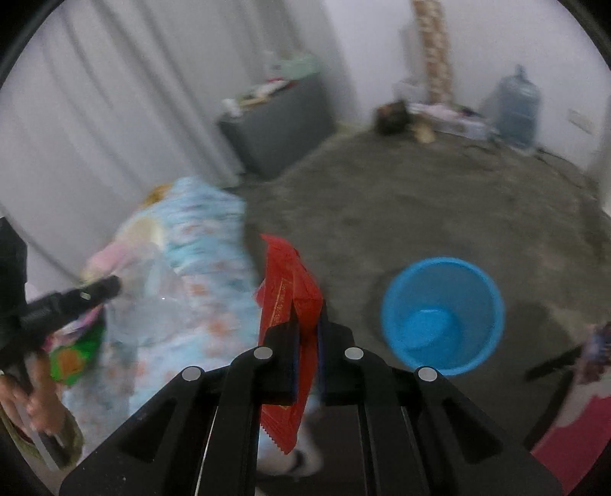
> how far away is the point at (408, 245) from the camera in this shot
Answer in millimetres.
about 709 millimetres
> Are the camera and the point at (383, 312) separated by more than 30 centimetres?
yes
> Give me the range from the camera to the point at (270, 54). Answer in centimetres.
about 89.7 centimetres
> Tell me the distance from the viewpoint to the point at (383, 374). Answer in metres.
about 0.065 metres
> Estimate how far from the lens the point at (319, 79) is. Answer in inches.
about 39.5 inches
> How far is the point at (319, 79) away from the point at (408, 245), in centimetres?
about 97.6 centimetres
